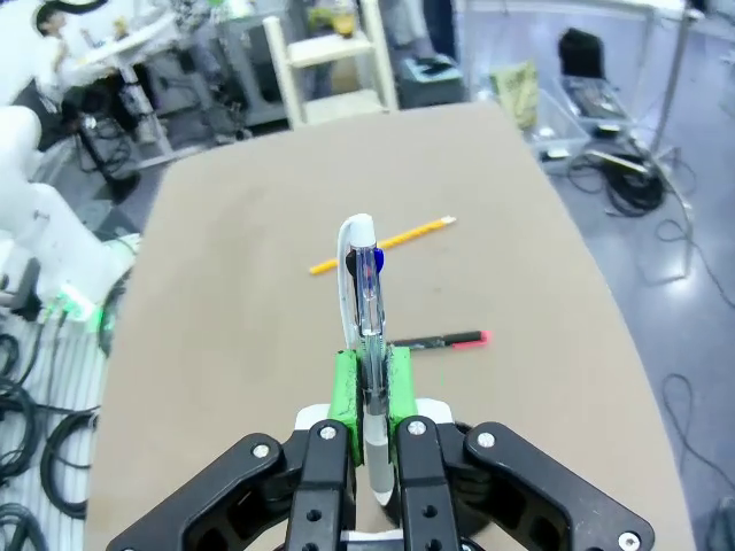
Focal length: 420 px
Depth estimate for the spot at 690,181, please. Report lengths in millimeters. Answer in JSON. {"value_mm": 1680}
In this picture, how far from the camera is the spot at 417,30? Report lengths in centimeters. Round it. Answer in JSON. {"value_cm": 271}
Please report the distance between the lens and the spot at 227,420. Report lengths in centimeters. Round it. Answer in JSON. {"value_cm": 38}
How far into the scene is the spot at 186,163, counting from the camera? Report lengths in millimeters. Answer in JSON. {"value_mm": 669}
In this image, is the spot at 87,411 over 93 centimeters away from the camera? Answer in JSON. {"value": false}
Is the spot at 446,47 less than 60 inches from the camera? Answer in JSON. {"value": false}
